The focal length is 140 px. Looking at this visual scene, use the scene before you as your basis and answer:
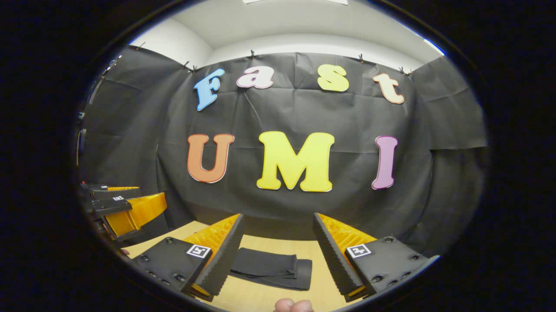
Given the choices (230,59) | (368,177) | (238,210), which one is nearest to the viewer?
(368,177)

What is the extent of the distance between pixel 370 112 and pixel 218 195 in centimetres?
97.2

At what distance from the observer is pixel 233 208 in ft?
2.11

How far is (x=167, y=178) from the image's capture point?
655 mm

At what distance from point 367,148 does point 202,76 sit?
1.21 metres

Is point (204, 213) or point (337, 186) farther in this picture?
point (204, 213)

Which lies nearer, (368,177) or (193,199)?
(368,177)

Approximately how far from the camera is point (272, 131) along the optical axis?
0.65 meters

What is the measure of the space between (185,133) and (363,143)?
1.01 meters

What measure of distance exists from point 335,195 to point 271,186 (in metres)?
0.30

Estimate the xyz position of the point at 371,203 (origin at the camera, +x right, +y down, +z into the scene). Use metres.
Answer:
(0.477, 0.252, 0.567)

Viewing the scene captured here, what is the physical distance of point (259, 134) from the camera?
658 mm

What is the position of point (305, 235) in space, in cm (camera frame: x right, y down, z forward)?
(13.9, 44.3, 61.4)

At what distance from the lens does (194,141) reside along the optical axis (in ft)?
2.28

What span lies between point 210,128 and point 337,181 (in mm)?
734

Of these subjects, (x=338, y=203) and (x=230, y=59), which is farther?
(x=230, y=59)

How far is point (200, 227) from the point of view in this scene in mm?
654

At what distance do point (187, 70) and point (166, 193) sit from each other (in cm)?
106.9

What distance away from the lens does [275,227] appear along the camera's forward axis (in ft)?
2.05

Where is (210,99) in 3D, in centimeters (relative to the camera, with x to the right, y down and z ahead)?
(-42.3, -42.6, 71.2)

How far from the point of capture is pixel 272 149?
63.8 centimetres

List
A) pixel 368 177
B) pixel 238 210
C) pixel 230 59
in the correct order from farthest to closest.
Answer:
pixel 230 59
pixel 238 210
pixel 368 177

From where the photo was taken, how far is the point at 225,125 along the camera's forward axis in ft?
2.27
